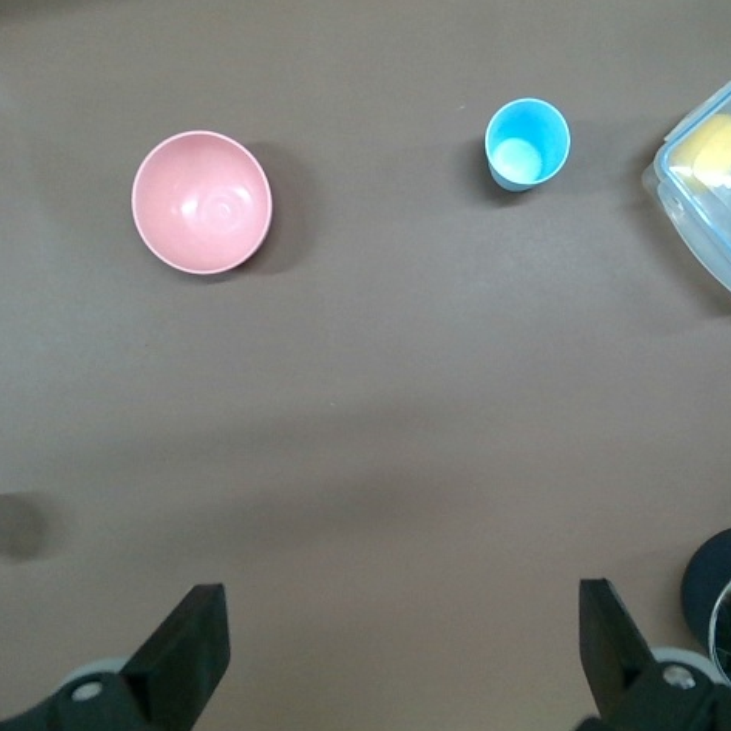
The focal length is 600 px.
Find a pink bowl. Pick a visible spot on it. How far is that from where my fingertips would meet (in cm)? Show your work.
Where the fingertips would meet: at (406, 588), depth ≈ 16.4 cm
Pink bowl: at (203, 206), depth ≈ 60.5 cm
Ahead = object depth - fingertip depth = 60.5 - 16.4 = 44.1 cm
Right of the fingertips ≈ -23.6 cm
Down from the fingertips ≈ -22.6 cm
Straight-line distance = √(ahead² + right² + down²) = √(44.1² + (-23.6)² + (-22.6)²) = 54.9 cm
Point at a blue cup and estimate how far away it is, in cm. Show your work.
Pixel: (526, 139)
Edge pixels: (507, 104), (545, 180)
Size in the image = √((545 - 507)² + (180 - 104)²) = 85 px
True size ≈ 8.1 cm
Depth = focal length × true size / size in the image = 600 × 8.1 / 85 = 57.2 cm
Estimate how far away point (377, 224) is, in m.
0.622
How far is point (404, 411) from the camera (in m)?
0.639
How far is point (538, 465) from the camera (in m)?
0.645
